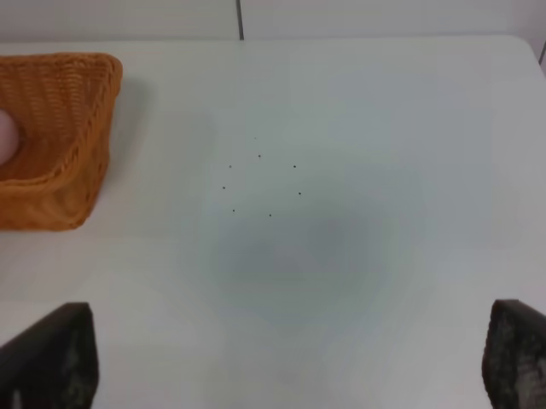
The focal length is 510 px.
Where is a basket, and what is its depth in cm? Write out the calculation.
Pixel: (60, 95)
Edges: (60, 54), (60, 229)
Apparent size = 229 − 54 = 175 px
Physical size ≈ 17.6 cm
Distance = focal length × physical size ÷ apparent size = 510 × 17.6 ÷ 175 = 51.3 cm
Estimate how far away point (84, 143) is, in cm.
42.7
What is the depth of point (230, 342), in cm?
40.4
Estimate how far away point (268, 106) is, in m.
0.599
